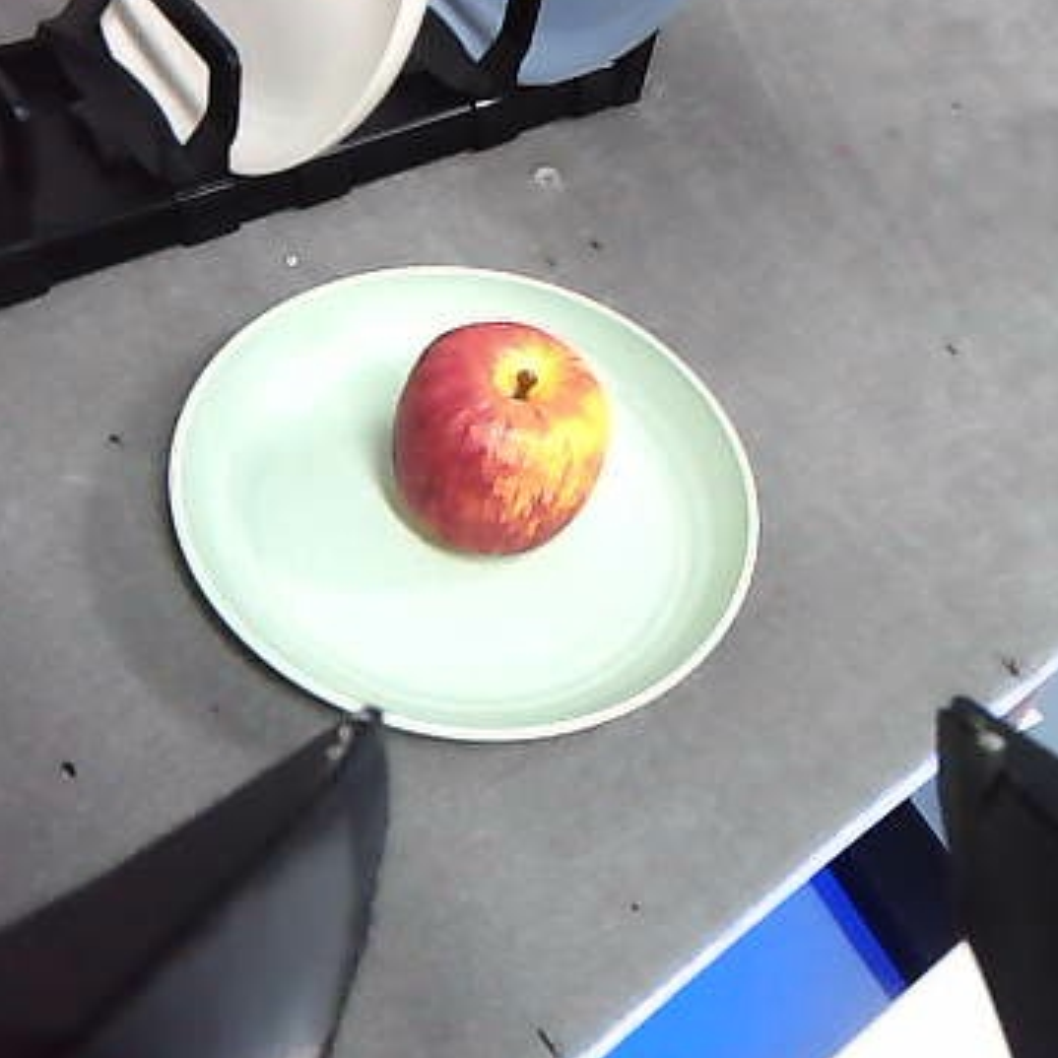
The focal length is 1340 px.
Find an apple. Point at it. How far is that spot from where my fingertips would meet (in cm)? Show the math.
Where the fingertips would meet: pixel (665, 748), depth ≈ 13.3 cm
Apple: pixel (500, 438), depth ≈ 42.3 cm
Ahead = object depth - fingertip depth = 42.3 - 13.3 = 29.0 cm
Right of the fingertips ≈ -5.2 cm
Down from the fingertips ≈ -3.9 cm
Straight-line distance = √(ahead² + right² + down²) = √(29.0² + (-5.2)² + (-3.9)²) = 29.7 cm
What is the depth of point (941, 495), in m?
0.545
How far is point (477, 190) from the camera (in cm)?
58.7
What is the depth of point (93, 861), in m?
0.381
